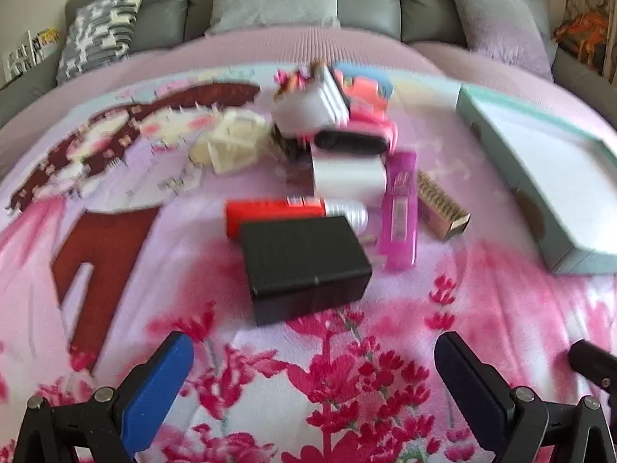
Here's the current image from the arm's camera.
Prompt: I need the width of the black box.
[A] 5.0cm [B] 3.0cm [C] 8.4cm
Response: A

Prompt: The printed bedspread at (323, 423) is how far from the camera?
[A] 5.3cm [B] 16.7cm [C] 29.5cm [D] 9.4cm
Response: D

